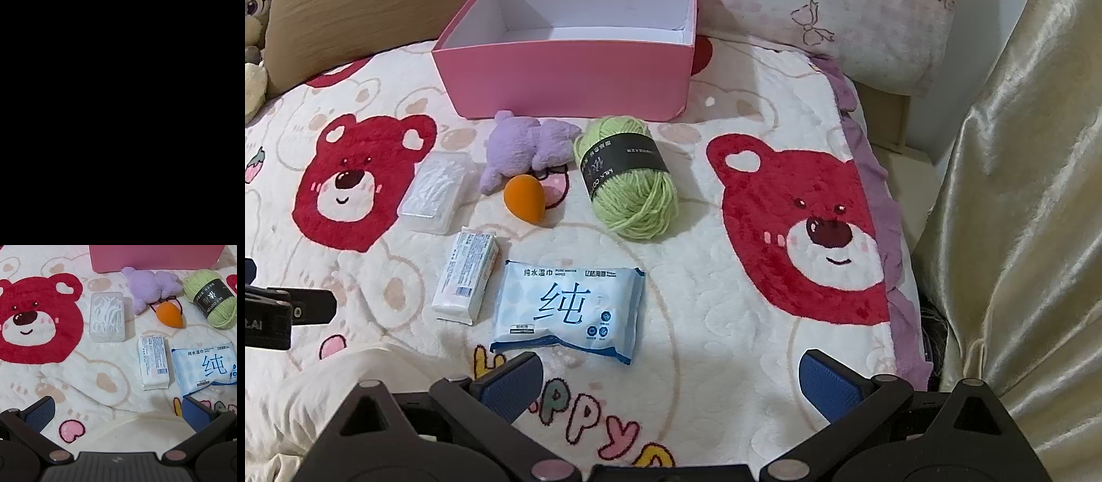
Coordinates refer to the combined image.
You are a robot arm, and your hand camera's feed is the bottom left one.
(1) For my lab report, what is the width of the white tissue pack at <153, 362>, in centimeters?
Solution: Roughly 4.5 cm.
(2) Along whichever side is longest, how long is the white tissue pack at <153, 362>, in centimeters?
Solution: Best guess, 8.9 cm.
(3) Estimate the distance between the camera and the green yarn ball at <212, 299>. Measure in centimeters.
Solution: It's roughly 31.3 cm from the lens.
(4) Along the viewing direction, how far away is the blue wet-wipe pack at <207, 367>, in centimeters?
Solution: The camera is 30.3 cm from the blue wet-wipe pack at <207, 367>.
